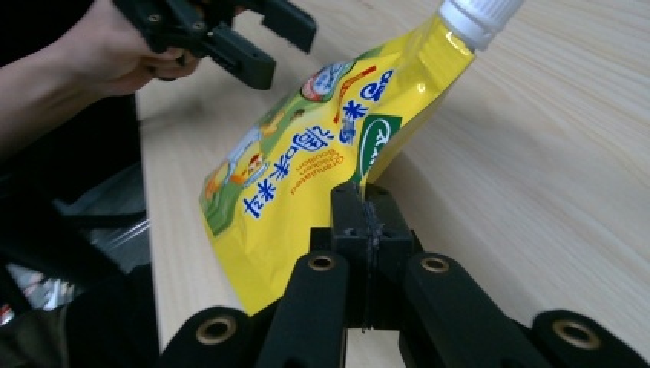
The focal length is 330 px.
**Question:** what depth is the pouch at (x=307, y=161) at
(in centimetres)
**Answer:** 14.4cm

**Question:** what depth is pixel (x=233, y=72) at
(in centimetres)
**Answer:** 20.0cm

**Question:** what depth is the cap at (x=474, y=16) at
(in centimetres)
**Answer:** 8.0cm

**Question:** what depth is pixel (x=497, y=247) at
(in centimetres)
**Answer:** 16.2cm

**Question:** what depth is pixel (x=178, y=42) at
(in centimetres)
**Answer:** 19.5cm

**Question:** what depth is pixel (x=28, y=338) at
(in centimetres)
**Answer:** 32.8cm

